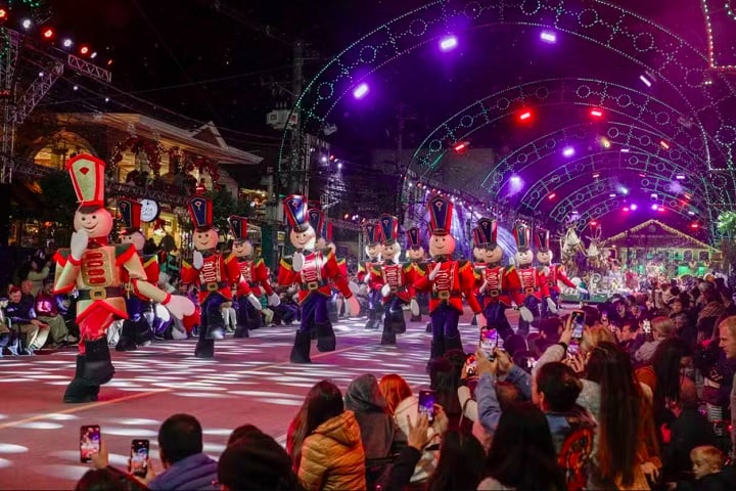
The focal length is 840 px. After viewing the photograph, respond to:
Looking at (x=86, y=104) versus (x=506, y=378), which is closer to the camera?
(x=506, y=378)

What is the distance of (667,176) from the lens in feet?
138

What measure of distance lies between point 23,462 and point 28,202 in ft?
58.2

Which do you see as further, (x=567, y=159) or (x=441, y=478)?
(x=567, y=159)

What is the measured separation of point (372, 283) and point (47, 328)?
324 inches

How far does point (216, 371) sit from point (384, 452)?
7.92 m

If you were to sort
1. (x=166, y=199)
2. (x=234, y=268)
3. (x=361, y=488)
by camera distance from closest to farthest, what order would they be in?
(x=361, y=488) → (x=234, y=268) → (x=166, y=199)

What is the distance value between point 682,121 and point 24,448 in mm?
18100

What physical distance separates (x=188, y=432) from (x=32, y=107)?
1829cm

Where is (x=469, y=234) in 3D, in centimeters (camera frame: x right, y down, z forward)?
(502, -53, 4162)

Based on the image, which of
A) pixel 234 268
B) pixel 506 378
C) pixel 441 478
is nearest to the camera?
pixel 441 478

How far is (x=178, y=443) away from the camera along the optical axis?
4605 mm

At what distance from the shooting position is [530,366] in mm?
8422

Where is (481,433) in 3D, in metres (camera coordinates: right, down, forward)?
(0.73, 1.19, 5.37)

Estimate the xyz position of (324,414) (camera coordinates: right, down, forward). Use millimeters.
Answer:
(-264, 1027, 5121)

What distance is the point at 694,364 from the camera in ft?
27.6

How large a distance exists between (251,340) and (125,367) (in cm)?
601

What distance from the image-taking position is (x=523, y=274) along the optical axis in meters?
20.3

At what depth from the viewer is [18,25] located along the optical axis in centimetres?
1980

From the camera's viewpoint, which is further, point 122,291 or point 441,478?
point 122,291

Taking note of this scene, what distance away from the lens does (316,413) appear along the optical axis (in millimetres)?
5121

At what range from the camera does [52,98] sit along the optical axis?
24906 mm

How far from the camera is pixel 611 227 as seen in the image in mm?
71188
